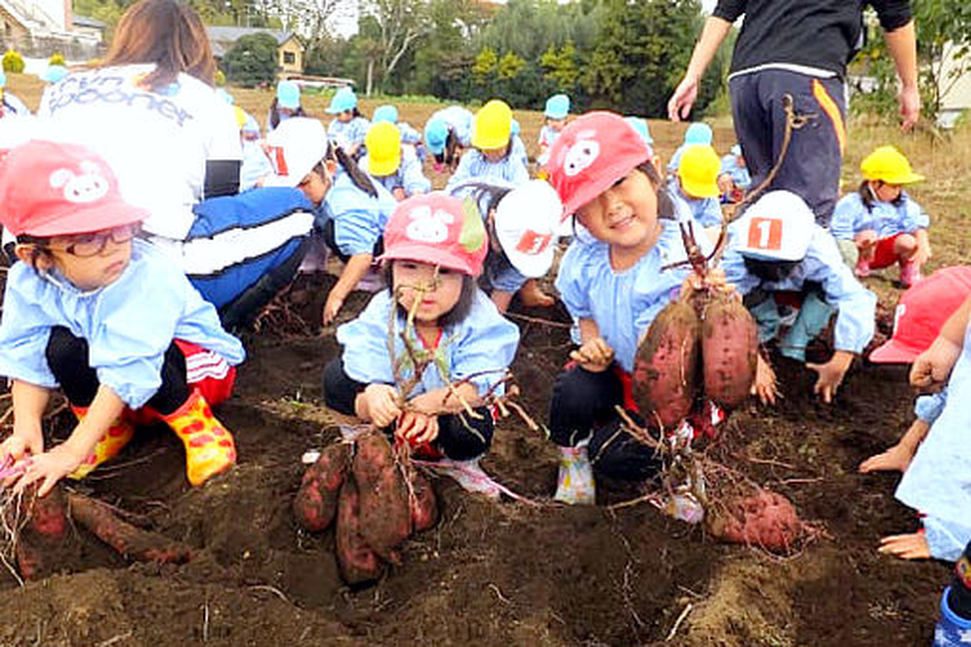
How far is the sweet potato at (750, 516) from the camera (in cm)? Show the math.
Endpoints: (708, 509), (807, 529)
Physical size ≈ 23.7 cm
Size in pixels = √((807 − 708)² + (529 − 509)²) = 101 px
Focal length ≈ 820 px
Distance from the camera = focal length × physical size ÷ size in pixels = 820 × 23.7 ÷ 101 = 192.4 cm
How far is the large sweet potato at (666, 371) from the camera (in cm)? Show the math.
Endpoints: (672, 301), (669, 431)
Physical size ≈ 29.2 cm
Size in pixels = √((672 − 669)² + (431 − 301)²) = 130 px
Distance from the camera = focal length × physical size ÷ size in pixels = 820 × 29.2 ÷ 130 = 184.2 cm
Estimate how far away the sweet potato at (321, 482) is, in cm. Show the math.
Endpoints: (338, 442), (312, 532)
Physical size ≈ 21.8 cm
Size in pixels = √((338 − 312)² + (532 − 442)²) = 94 px
Distance from the camera = focal length × physical size ÷ size in pixels = 820 × 21.8 ÷ 94 = 190.2 cm
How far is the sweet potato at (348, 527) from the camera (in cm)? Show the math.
Endpoints: (343, 485), (376, 580)
Physical size ≈ 22.6 cm
Size in pixels = √((376 − 343)² + (580 − 485)²) = 101 px
Distance from the camera = focal length × physical size ÷ size in pixels = 820 × 22.6 ÷ 101 = 183.5 cm
